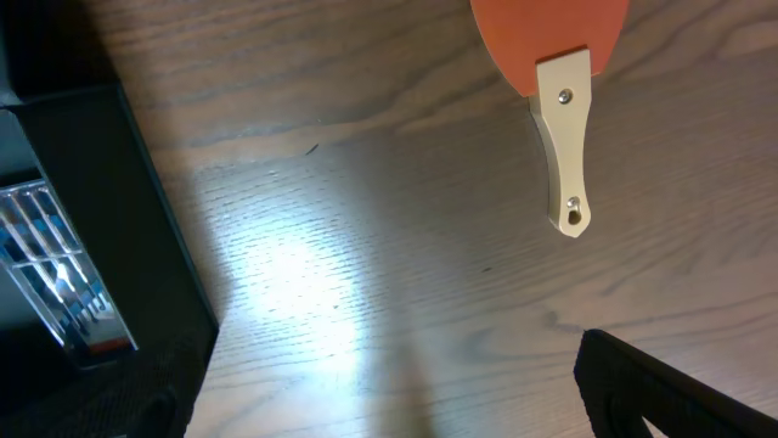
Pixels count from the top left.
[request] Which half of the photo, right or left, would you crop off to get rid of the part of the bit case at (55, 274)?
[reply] left
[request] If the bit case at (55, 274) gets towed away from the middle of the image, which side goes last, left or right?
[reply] right
